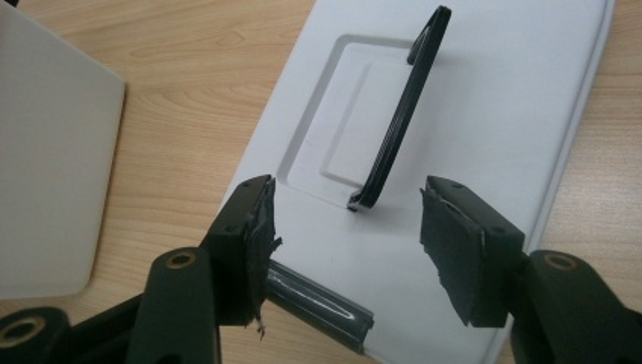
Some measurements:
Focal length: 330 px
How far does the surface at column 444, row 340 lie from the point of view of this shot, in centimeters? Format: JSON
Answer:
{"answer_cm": 15.3}
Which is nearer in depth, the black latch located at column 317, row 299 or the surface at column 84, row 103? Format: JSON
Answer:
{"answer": "black latch located at column 317, row 299"}
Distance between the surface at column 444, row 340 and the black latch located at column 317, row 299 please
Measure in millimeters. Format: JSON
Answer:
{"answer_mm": 65}
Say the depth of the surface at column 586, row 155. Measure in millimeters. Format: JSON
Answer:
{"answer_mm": 175}
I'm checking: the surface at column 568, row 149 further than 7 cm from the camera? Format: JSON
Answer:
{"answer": true}
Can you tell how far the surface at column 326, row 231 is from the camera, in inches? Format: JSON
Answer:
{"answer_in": 7.5}
